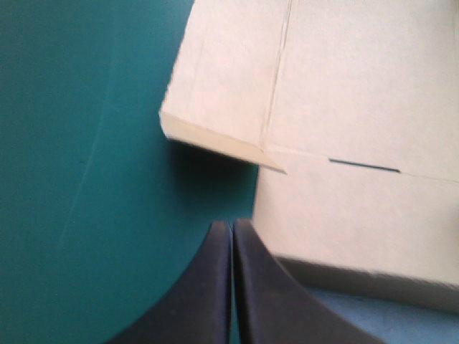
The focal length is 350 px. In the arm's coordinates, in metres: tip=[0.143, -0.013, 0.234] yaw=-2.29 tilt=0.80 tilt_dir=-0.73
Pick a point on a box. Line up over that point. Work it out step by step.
Box: at (343, 107)
Spot straight below the gripper: (227, 289)
Gap right in the image ≈ 0.112 m
Gap up in the image ≈ 0.158 m
Image right, in the arm's axes = (cos(yaw), sin(yaw)) = (cos(-2.29), sin(-2.29)) = (-0.659, -0.752)
Image up, in the arm's axes = (-sin(yaw), cos(yaw)) = (0.752, -0.659)
Move = gap right × image right + gap up × image up = 0.112 × (-0.659, -0.752) + 0.158 × (0.752, -0.659) = (0.045, -0.188) m
New position = tip + move = (0.143, -0.013) + (0.045, -0.188) = (0.188, -0.201) m
Length of the move = √(0.045² + (-0.188)²) = 0.193 m
Lined up to begin with (within 0.02 m)? 0.193 ≥ 0.02, so no
